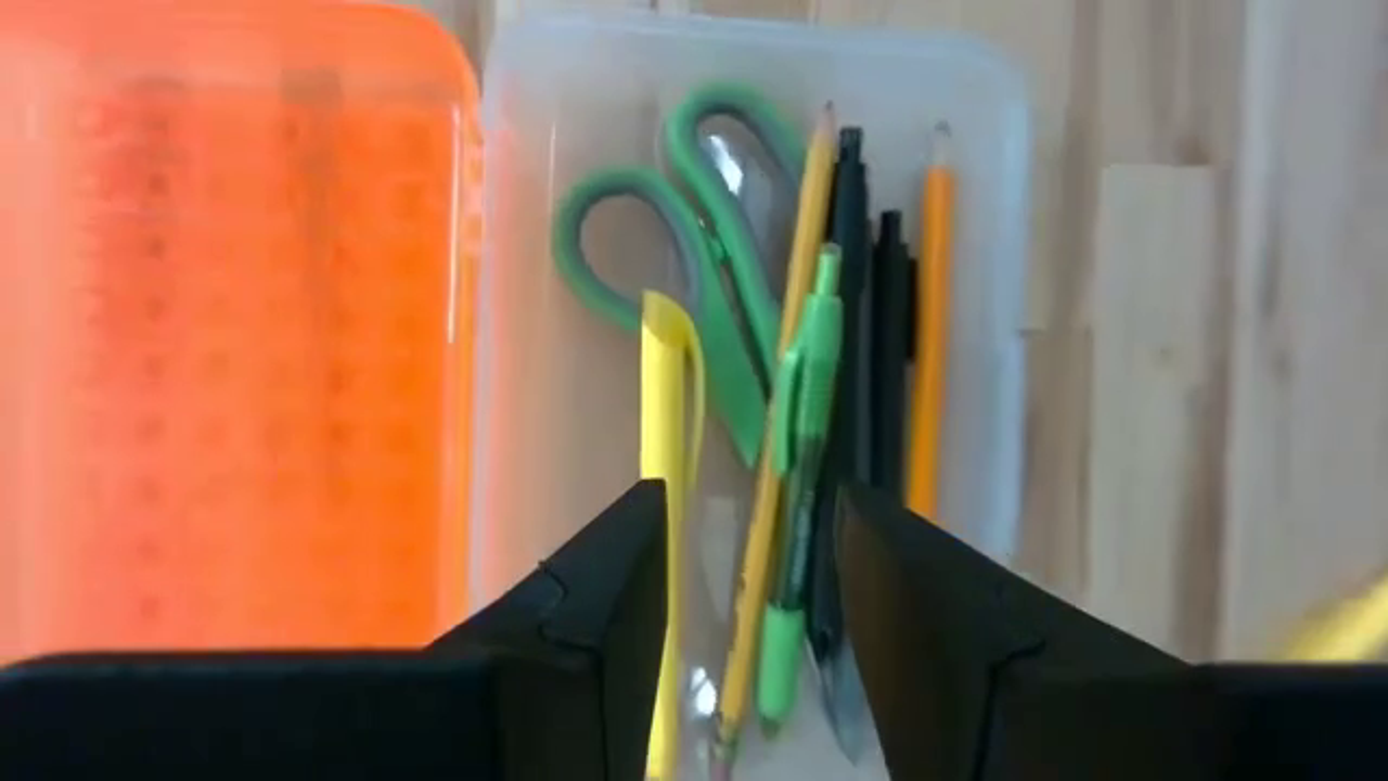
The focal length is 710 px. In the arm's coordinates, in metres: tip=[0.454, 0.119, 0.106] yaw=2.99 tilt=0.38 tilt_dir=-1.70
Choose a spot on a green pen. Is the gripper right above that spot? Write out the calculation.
Green pen: at (807, 372)
Spot straight below the gripper: (738, 474)
Error right in the picture ≈ 0.017 m
Error up in the picture ≈ 0.028 m
Picture right, in the arm's axes = (cos(yaw), sin(yaw)) = (cos(2.99), sin(2.99)) = (-0.989, 0.151)
Picture up, in the arm's axes = (-sin(yaw), cos(yaw)) = (-0.151, -0.989)
Move = error right × picture right + error up × picture up = 0.017 × (-0.989, 0.151) + 0.028 × (-0.151, -0.989) = (-0.021, -0.025) m
Goal = tip + move = (0.454, 0.119) + (-0.021, -0.025) = (0.433, 0.094) m
Length of the move = √((-0.021)² + (-0.025)²) = 0.033 m
Lined up (within 0.02 m)? 0.033 ≥ 0.02, so no
